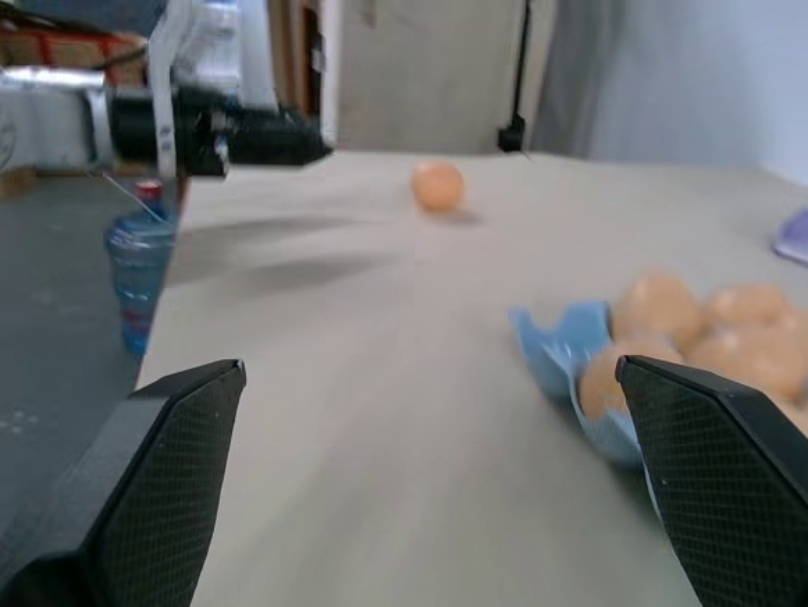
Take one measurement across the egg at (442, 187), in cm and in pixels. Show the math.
True size ≈ 4.7 cm
Endpoints: (412, 187), (465, 187)
Size in the image = 465 - 412 = 53 px
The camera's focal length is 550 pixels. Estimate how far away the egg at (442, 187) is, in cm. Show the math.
Distance = focal length * true size / size in the image = 550 * 4.7 / 53 = 48.8 cm
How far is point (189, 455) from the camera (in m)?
0.076
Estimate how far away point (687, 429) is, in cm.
8.0
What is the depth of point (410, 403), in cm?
24.4
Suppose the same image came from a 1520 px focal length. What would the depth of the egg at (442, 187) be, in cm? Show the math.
Distance = focal length * true size / size in the image = 1520 * 4.7 / 53 = 134.8 cm
